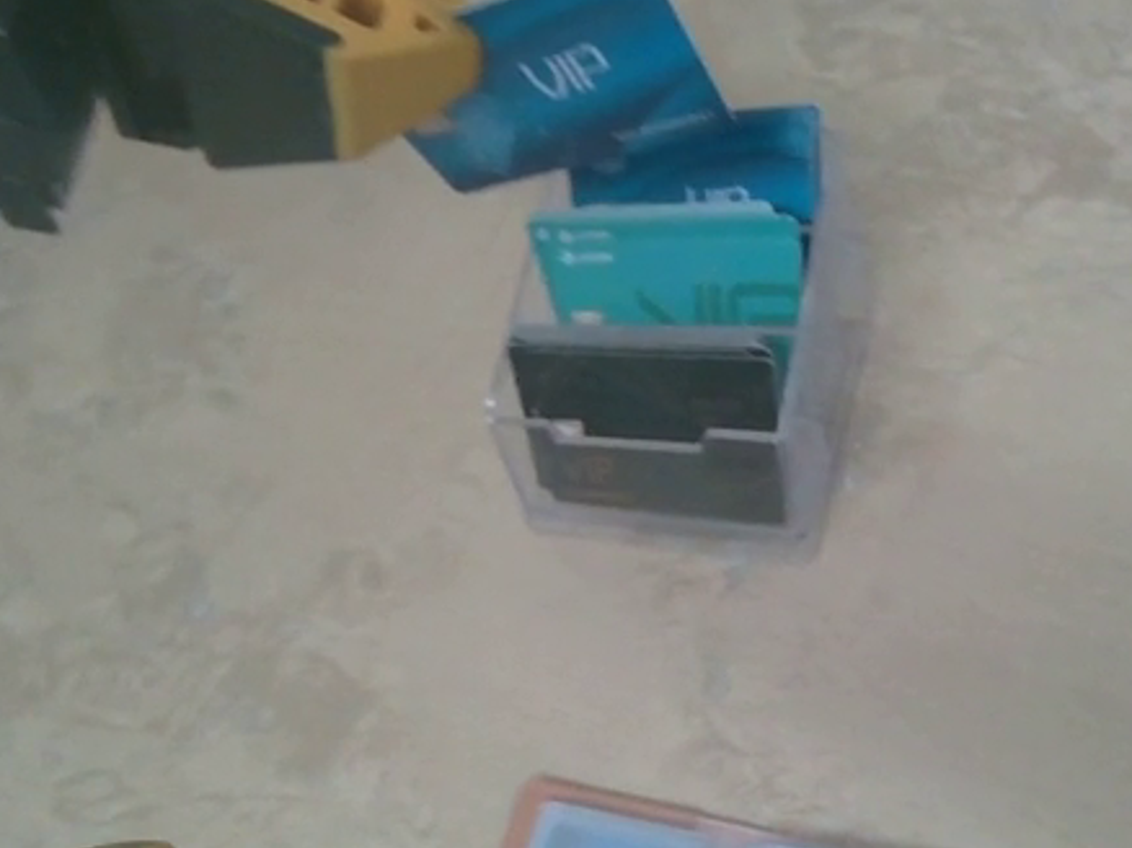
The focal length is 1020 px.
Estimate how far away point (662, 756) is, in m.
0.306
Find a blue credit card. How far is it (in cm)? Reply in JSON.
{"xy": [595, 73], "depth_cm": 24.5}
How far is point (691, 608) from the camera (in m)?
0.326
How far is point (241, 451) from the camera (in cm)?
43.4
